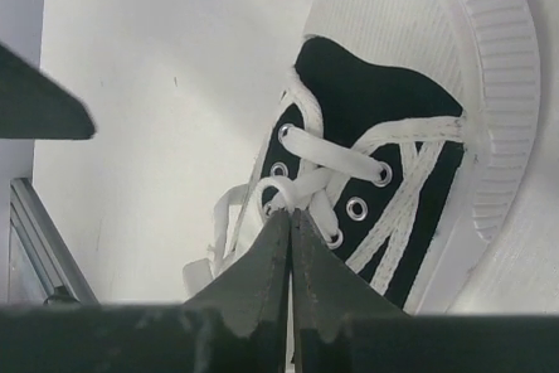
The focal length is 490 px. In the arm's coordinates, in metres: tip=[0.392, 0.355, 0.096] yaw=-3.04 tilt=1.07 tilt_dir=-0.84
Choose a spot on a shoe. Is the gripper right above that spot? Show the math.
Shoe: pixel (402, 135)
Where the gripper would land: (363, 207)
Gap right in the image ≈ 0.014 m
Gap up in the image ≈ 0.026 m
Image right, in the arm's axes = (cos(yaw), sin(yaw)) = (cos(-3.04), sin(-3.04)) = (-0.995, -0.101)
Image up, in the arm's axes = (-sin(yaw), cos(yaw)) = (0.101, -0.995)
Move = gap right × image right + gap up × image up = 0.014 × (-0.995, -0.101) + 0.026 × (0.101, -0.995) = (-0.011, -0.027) m
New position = tip + move = (0.392, 0.355) + (-0.011, -0.027) = (0.381, 0.328) m
Length of the move = √((-0.011)² + (-0.027)²) = 0.029 m
Lined up (within 0.02 m)? 0.029 ≥ 0.02, so no
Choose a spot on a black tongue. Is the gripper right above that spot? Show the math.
Black tongue: pixel (360, 95)
Where the gripper would land: (363, 207)
Gap right in the image ≈ -0.006 m
Gap up in the image ≈ 0.040 m
Image right, in the arm's axes = (cos(yaw), sin(yaw)) = (cos(-3.04), sin(-3.04)) = (-0.995, -0.101)
Image up, in the arm's axes = (-sin(yaw), cos(yaw)) = (0.101, -0.995)
Move = gap right × image right + gap up × image up = -0.006 × (-0.995, -0.101) + 0.040 × (0.101, -0.995) = (0.010, -0.039) m
New position = tip + move = (0.392, 0.355) + (0.010, -0.039) = (0.402, 0.316) m
Length of the move = √(0.010² + (-0.039)²) = 0.040 m
Lined up (within 0.02 m)? 0.040 ≥ 0.02, so no
